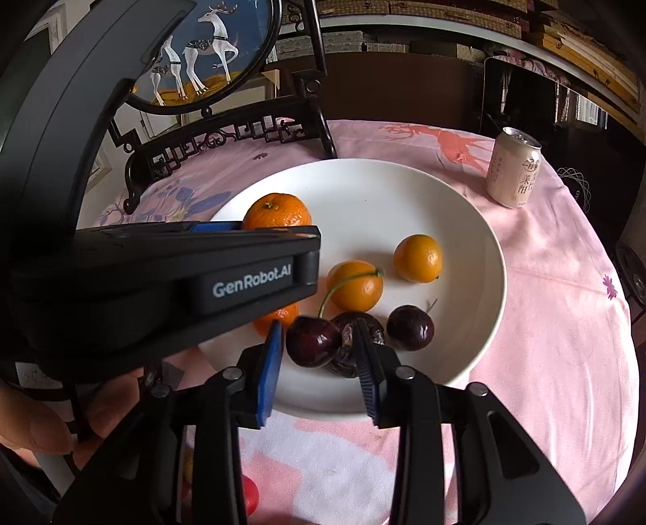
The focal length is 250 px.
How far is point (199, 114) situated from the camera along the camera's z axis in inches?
41.46

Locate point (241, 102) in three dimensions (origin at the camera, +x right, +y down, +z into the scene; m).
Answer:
(-0.368, -0.760, 0.953)

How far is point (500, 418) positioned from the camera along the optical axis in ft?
0.156

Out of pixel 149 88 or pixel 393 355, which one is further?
pixel 149 88

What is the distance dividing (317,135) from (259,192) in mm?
197

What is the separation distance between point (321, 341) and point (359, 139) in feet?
1.233

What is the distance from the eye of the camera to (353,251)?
8.44 inches

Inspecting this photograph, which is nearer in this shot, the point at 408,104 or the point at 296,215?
the point at 296,215

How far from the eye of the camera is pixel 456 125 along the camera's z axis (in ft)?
2.481

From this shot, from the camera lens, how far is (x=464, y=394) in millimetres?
63

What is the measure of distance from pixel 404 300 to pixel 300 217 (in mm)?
98

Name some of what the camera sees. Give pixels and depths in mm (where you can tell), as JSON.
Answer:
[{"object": "red fruit", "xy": [250, 495]}, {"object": "dark cherry", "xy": [313, 341], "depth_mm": 104}, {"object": "big orange", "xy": [279, 212], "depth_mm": 141}, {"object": "plate", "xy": [404, 194], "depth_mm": 242}, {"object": "dark wrinkled fruit", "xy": [347, 336]}]

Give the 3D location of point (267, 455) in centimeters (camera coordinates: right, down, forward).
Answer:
(-3.2, 12.0, 11.9)

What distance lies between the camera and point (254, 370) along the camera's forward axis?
0.079 metres

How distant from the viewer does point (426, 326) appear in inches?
5.33

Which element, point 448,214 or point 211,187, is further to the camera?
point 211,187

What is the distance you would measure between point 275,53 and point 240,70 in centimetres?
85.8

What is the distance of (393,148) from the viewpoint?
1.145 feet
